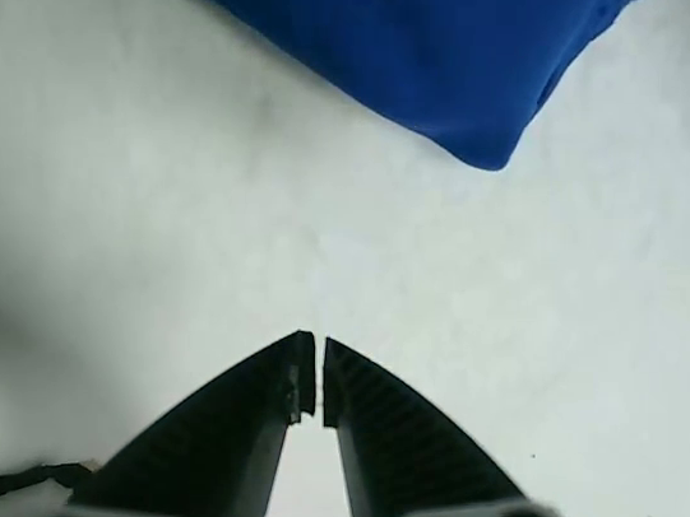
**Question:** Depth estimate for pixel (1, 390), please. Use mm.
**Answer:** I'd estimate 192mm.

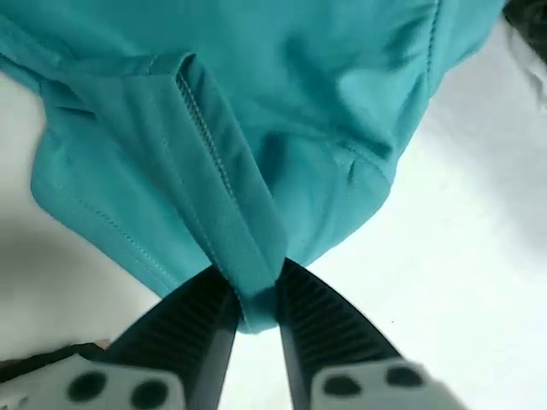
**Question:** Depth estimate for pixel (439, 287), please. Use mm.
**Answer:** I'd estimate 222mm.

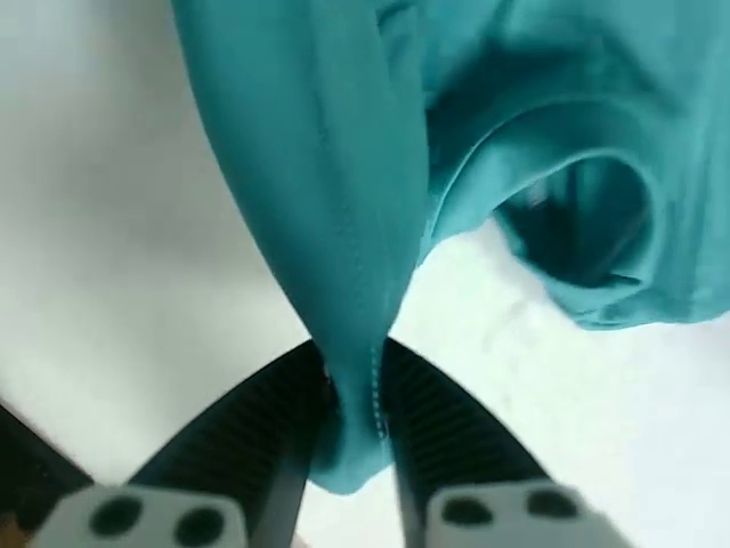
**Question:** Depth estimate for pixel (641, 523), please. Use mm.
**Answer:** I'd estimate 235mm.

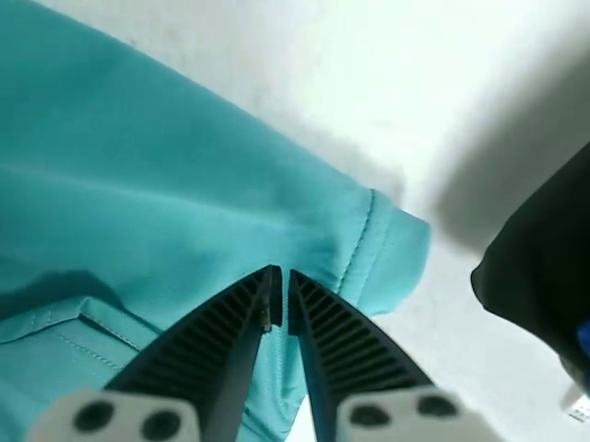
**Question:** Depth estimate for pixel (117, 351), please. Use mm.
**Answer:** I'd estimate 173mm.

